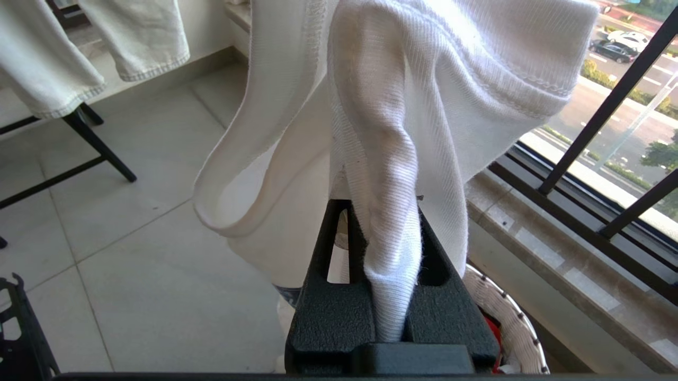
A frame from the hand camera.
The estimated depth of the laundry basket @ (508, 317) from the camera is 21.4 inches.
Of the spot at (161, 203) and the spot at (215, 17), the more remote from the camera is the spot at (215, 17).
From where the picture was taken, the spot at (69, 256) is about 41.7 inches away.
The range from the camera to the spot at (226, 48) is 57.6 inches.
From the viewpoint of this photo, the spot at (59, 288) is 39.4 inches away.
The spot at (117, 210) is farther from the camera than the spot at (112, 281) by 5.9 inches.
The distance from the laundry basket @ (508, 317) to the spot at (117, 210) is 47.1 inches.
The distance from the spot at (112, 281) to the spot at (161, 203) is 11.0 inches.
